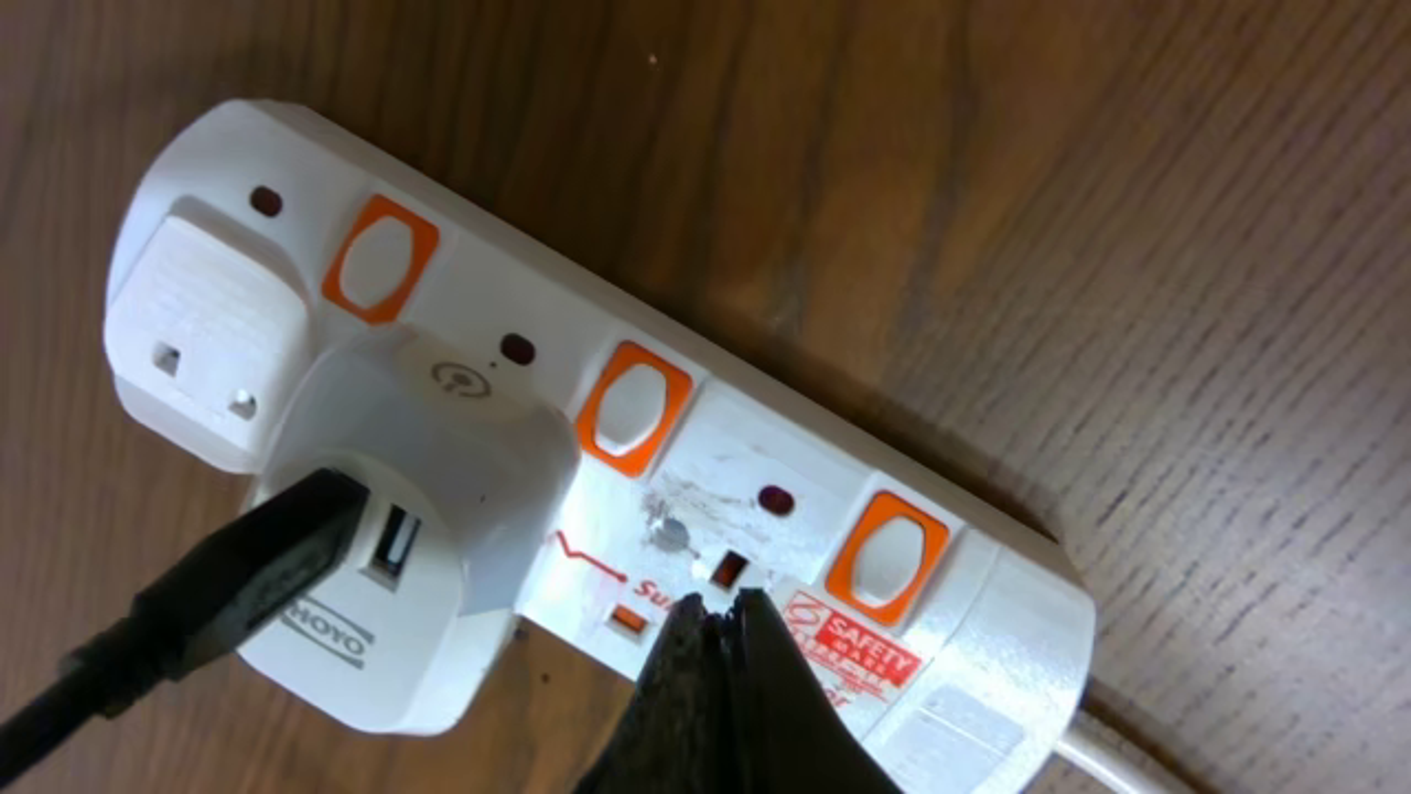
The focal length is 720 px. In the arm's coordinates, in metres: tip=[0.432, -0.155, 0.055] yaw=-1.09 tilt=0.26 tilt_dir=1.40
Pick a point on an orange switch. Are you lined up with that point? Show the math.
Orange switch: pixel (885, 565)
Spot straight below the gripper: (744, 524)
Offset right in the image ≈ 0.026 m
Offset up in the image ≈ -0.006 m
Image right, in the arm's axes = (cos(yaw), sin(yaw)) = (cos(-1.09), sin(-1.09)) = (0.462, -0.887)
Image up, in the arm's axes = (-sin(yaw), cos(yaw)) = (0.887, 0.462)
Move = offset right * image right + offset up * image up = 0.026 * (0.462, -0.887) + (-0.006) * (0.887, 0.462) = (0.007, -0.026) m
Target = tip + move = (0.432, -0.155) + (0.007, -0.026) = (0.439, -0.181) m
Distance to move = sqrt(0.007^2 + (-0.026)^2) = 0.027 m
Lined up (within 0.02 m)? 0.027 >= 0.02, so no
